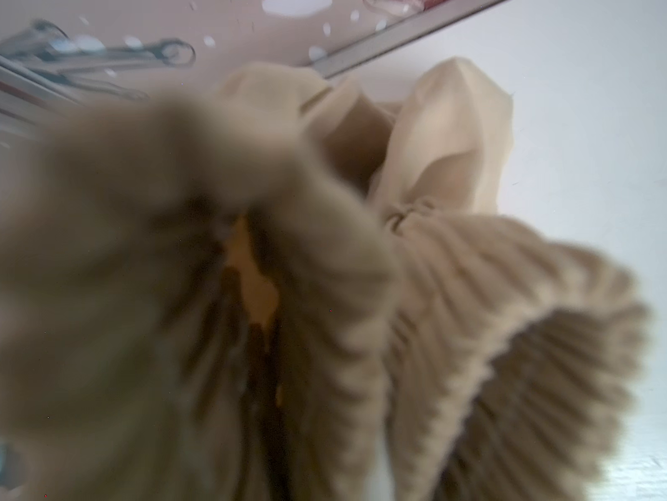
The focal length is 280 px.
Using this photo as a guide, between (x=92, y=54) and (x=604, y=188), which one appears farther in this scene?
(x=92, y=54)

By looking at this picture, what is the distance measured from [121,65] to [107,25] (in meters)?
0.04

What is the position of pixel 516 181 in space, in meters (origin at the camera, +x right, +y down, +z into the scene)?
(0.162, -0.057, 0.247)

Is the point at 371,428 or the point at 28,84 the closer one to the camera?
the point at 371,428

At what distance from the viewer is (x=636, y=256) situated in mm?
222

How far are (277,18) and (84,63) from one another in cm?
19.1

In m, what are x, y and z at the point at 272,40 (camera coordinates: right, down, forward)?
(-0.065, -0.208, 0.294)

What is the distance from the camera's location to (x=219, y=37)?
277mm

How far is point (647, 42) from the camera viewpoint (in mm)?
225

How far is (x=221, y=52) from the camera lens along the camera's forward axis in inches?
11.55

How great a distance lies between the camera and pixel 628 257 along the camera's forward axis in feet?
0.73

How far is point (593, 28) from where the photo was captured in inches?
9.27

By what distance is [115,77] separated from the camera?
29.0 cm

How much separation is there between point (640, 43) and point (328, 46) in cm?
27.8

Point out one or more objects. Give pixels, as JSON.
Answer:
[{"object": "ribbed waistband", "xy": [476, 329]}]

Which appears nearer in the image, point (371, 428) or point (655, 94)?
point (371, 428)

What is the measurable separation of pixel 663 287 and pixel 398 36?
309 mm

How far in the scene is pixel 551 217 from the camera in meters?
0.24
